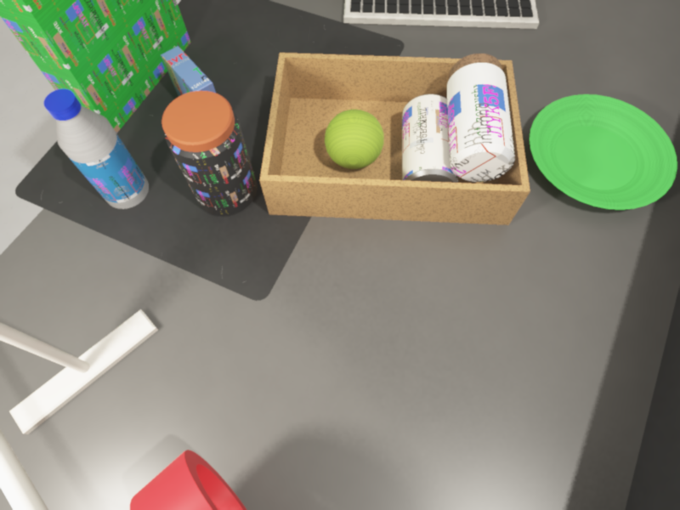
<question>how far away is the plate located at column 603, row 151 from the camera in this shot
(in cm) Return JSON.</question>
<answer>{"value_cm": 63}</answer>
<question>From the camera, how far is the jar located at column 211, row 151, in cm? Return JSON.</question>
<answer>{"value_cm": 48}</answer>
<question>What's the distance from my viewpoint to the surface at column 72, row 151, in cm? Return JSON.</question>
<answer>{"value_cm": 50}</answer>
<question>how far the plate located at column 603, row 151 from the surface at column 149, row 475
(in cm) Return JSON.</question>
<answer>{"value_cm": 67}</answer>
